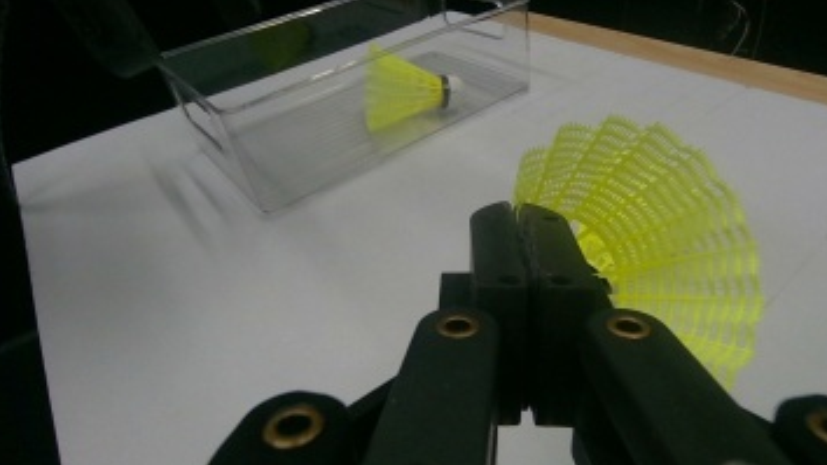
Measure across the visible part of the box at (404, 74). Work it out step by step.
Actual size ≈ 26.0 cm
Edge pixels: (199, 138), (527, 36)
Apparent size = √((527 − 199)² + (138 − 36)²) = 343 px
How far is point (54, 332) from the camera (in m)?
0.27
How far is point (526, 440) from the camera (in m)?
0.20
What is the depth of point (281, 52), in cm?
43.5
